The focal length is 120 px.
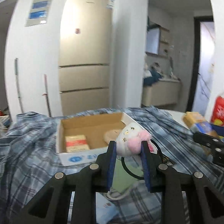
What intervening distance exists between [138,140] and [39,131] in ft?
1.14

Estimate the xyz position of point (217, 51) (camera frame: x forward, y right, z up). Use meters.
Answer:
(0.368, 0.543, 0.332)

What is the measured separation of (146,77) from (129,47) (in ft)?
1.55

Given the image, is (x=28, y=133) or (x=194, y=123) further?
(x=28, y=133)

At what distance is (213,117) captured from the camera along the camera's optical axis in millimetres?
286

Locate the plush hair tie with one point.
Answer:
[131,140]

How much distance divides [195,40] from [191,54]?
28.9 cm

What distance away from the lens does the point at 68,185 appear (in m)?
0.06

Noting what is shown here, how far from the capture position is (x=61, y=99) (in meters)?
1.11

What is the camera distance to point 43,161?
23.1 cm

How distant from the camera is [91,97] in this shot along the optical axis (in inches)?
48.10

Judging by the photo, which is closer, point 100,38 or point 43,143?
point 43,143

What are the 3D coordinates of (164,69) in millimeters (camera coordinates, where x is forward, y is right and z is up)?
(2022, 1008, 839)

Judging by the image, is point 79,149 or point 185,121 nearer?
point 185,121

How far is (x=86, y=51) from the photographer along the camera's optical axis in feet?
3.38

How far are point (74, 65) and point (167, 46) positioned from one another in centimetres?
184.5

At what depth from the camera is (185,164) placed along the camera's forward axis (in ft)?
0.75

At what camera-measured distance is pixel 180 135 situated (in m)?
0.34
